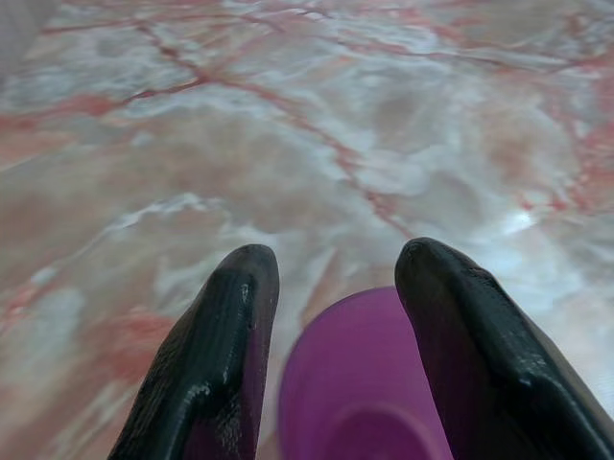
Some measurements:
**Estimate the camera's range to point 96,419.**
Along the camera's viewing axis, point 96,419 is 0.174 m out.

**Of the two, point 67,384 and point 361,241, which is closest to the camera?**
Weighing point 67,384 against point 361,241 for camera distance, the nearer is point 67,384.

**Find the distance between point 580,23 and the camera.**
From the lens, point 580,23 is about 0.517 m away.

